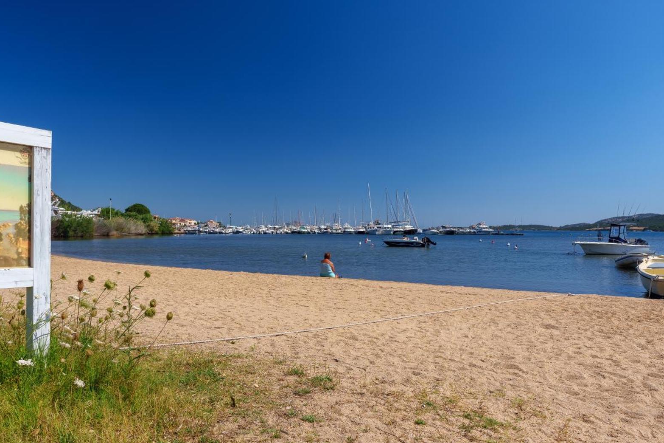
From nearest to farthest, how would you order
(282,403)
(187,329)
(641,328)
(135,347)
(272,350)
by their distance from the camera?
(282,403) < (135,347) < (272,350) < (187,329) < (641,328)

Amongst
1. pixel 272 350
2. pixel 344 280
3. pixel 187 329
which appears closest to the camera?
pixel 272 350

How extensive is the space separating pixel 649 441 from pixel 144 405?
4.01 meters

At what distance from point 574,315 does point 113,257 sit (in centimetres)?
3330

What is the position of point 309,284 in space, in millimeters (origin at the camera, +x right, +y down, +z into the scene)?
(-798, 2115, 14276)

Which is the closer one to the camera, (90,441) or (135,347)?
(90,441)

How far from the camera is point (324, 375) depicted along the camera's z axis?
15.3 feet

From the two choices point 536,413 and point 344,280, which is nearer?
point 536,413

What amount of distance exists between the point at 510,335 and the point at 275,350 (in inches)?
164

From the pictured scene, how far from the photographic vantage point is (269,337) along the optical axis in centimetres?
639

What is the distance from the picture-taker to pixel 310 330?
6973mm

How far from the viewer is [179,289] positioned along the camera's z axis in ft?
39.8

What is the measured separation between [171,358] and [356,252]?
40770 mm

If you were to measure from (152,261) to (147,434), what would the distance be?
98.1ft

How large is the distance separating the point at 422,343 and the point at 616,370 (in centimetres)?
240

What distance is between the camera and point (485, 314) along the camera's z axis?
937 centimetres

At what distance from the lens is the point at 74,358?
3331 millimetres

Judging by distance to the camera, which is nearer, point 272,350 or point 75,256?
point 272,350

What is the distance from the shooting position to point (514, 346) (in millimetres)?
6618

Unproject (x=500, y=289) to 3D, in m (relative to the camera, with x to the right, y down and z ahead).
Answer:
(6.26, 2.54, 16.37)

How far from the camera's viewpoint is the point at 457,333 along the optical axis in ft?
24.3

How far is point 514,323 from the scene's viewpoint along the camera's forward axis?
8544mm

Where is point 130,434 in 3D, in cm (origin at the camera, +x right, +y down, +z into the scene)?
(-134, 141, 277)
